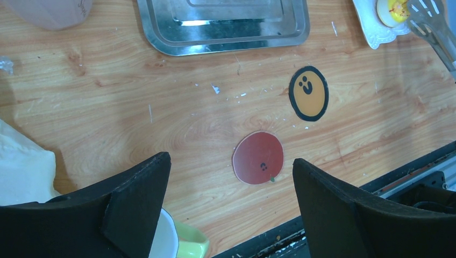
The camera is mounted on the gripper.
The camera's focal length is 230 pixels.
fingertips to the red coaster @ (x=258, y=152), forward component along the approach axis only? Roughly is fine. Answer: Still 12 centimetres.
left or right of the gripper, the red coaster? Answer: I'm going with right.
